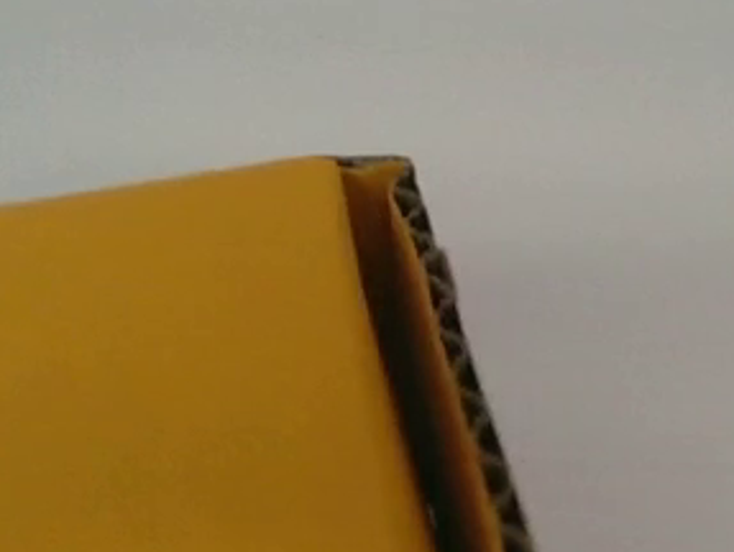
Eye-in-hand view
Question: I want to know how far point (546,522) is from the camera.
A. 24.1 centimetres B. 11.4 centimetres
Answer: A.

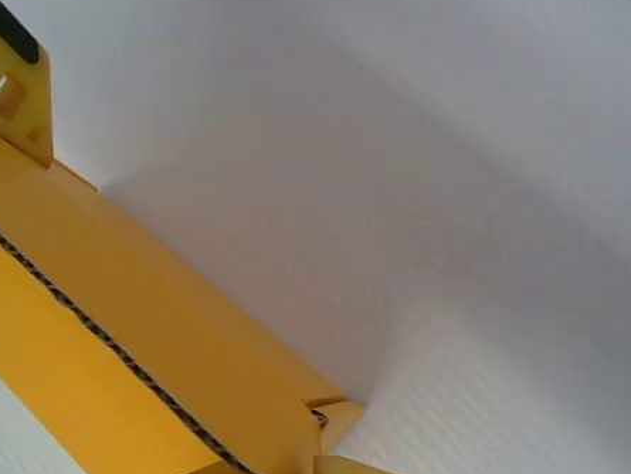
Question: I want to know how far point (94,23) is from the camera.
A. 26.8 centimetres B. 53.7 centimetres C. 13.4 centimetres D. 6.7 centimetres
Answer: A.

